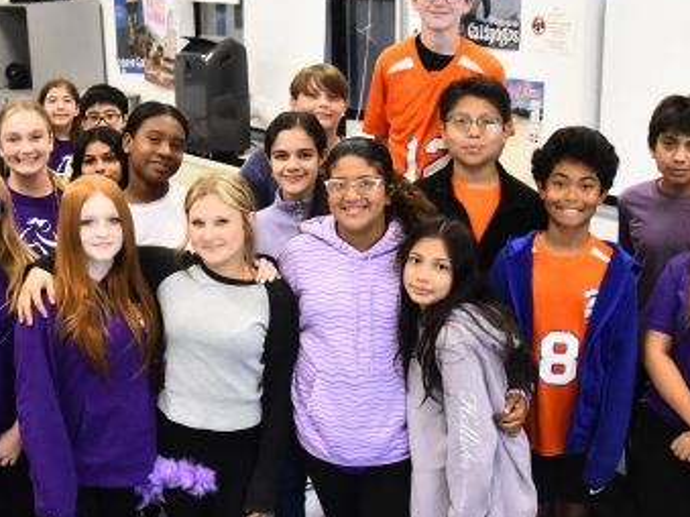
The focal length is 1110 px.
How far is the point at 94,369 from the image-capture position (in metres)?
2.59

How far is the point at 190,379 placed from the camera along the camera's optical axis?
2655mm

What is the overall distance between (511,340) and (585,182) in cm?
43

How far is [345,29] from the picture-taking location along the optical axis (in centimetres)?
556

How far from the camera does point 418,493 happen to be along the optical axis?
2672mm

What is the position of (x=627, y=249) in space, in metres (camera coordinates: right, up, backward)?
(0.78, 0.02, -3.20)

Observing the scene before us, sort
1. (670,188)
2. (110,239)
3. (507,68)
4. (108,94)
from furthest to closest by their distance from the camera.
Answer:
(507,68) → (108,94) → (670,188) → (110,239)

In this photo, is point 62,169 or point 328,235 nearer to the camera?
point 328,235

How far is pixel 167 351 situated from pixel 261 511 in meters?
0.46

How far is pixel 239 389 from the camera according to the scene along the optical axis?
2654mm

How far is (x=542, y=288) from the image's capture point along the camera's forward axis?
278cm

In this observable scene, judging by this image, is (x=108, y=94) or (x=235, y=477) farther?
(x=108, y=94)

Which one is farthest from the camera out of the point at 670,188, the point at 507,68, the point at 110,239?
the point at 507,68

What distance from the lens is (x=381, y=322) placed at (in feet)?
8.71

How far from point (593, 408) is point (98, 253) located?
1271mm

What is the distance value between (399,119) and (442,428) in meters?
1.24

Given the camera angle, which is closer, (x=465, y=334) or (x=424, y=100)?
(x=465, y=334)

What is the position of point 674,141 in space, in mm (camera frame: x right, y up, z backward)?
(851, 304, -3036)

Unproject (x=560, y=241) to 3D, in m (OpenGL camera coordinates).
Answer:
(0.52, 0.04, -2.79)

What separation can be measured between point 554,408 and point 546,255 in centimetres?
39

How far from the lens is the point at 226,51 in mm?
5500

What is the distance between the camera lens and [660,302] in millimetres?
2868

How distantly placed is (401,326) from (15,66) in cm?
518
